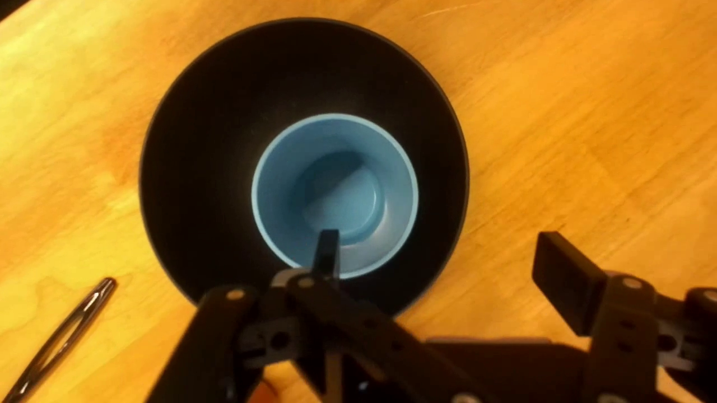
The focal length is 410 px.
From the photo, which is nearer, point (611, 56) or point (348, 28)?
point (348, 28)

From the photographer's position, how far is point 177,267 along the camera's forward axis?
214 mm

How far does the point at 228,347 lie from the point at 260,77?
0.186 metres

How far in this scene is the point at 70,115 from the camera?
27.4 centimetres

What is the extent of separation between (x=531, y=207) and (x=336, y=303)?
0.214 metres

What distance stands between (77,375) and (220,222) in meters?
0.146

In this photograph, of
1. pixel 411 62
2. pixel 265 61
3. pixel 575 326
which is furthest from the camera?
pixel 265 61

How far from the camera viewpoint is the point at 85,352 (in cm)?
27.4

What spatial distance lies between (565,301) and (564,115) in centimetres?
18.3

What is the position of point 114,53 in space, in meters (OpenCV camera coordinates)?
(-0.164, -0.101, 0.274)

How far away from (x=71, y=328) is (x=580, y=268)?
30.4 centimetres

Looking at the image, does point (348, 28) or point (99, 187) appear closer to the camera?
point (348, 28)

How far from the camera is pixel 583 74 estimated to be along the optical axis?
0.280 m

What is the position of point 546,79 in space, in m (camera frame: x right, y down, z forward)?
(0.127, -0.085, 0.280)

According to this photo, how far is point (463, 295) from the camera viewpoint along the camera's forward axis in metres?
0.278

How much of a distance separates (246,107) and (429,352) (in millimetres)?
212

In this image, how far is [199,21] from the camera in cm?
27.6

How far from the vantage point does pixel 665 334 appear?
0.368ft

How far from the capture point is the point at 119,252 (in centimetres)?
27.4

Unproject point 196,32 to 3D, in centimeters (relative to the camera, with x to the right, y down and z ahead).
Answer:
(-11.0, -11.5, 27.5)

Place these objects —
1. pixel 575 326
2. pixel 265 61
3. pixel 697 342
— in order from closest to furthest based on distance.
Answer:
pixel 697 342 < pixel 575 326 < pixel 265 61

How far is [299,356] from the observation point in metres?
0.118

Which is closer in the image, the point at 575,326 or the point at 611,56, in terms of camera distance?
the point at 575,326
